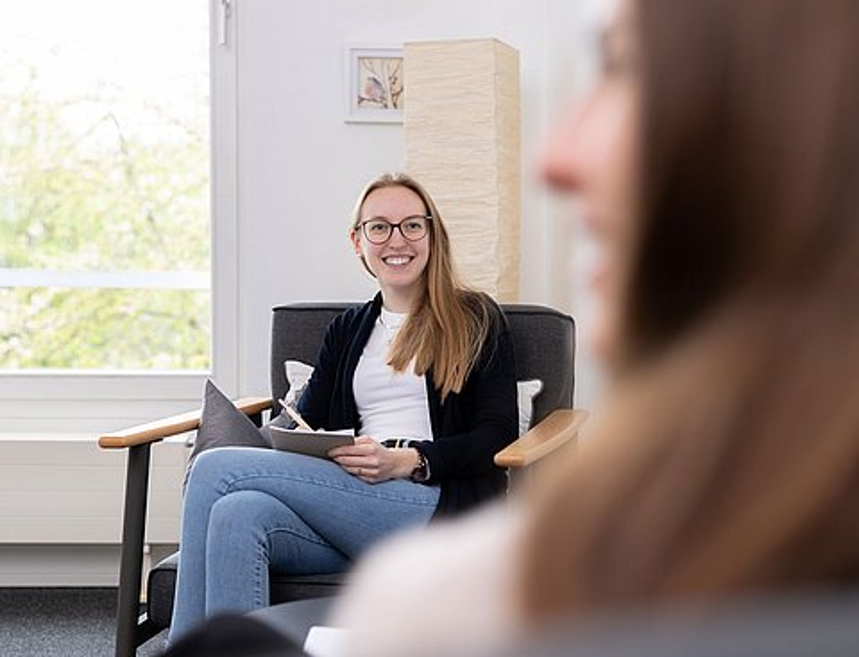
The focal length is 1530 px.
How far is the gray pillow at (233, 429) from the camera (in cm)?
332.6
